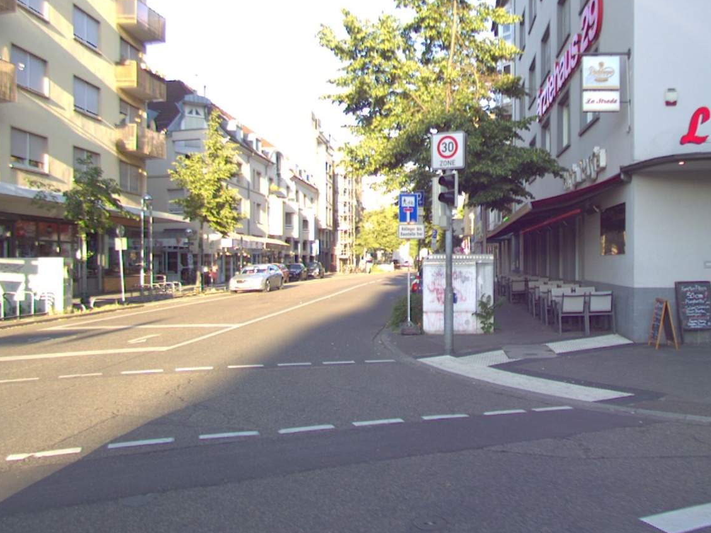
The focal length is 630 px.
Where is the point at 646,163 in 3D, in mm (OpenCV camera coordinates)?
(5385, -1850, 11045)

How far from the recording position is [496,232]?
63.8 ft

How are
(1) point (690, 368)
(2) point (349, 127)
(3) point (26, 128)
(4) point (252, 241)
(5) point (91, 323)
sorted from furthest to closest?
(4) point (252, 241)
(3) point (26, 128)
(5) point (91, 323)
(2) point (349, 127)
(1) point (690, 368)

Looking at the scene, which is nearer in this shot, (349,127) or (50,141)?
(349,127)

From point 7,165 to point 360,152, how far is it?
15.8m

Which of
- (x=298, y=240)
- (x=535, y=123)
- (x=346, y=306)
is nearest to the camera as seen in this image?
(x=535, y=123)

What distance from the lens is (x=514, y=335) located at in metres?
13.3

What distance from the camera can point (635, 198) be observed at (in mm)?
11239

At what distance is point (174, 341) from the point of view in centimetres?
1297

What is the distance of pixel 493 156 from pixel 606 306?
483 cm

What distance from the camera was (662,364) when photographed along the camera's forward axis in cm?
934

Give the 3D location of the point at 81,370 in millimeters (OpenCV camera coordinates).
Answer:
(-3911, 1460, 9678)

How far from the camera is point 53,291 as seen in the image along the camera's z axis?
64.8ft

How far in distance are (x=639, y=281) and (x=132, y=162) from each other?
2927 centimetres

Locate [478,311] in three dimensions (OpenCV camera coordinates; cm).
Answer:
(260, 91, 1302)

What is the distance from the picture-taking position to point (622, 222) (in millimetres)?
12094

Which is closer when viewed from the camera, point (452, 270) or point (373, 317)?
point (452, 270)

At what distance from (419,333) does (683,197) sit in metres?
5.83

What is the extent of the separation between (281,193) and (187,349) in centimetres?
4865

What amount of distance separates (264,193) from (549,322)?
45567 millimetres

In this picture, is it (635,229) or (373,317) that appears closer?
(635,229)

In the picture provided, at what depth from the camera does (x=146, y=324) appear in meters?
17.1

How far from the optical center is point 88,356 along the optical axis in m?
11.3
